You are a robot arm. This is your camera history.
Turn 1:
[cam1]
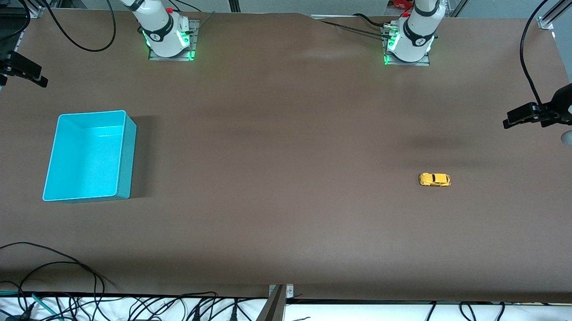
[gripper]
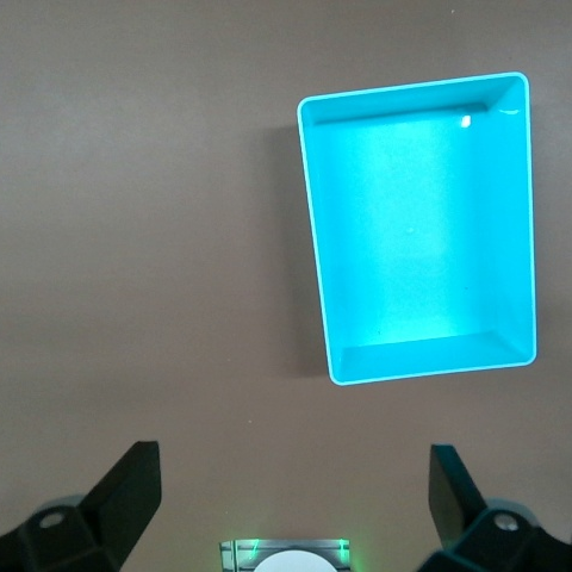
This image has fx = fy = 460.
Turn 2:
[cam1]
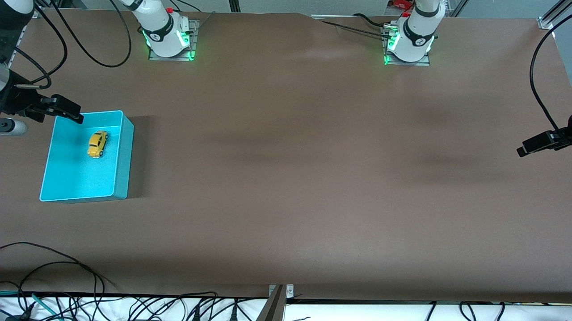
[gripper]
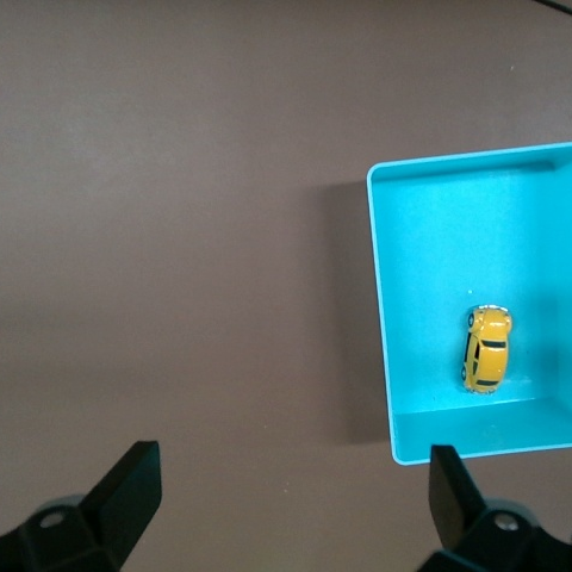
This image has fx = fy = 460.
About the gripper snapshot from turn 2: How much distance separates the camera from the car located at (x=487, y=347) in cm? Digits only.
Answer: 55.0
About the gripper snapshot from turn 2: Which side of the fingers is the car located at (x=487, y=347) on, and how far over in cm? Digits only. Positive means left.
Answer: -20.4
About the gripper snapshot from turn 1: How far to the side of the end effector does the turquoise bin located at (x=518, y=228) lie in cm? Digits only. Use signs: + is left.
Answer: -23.0
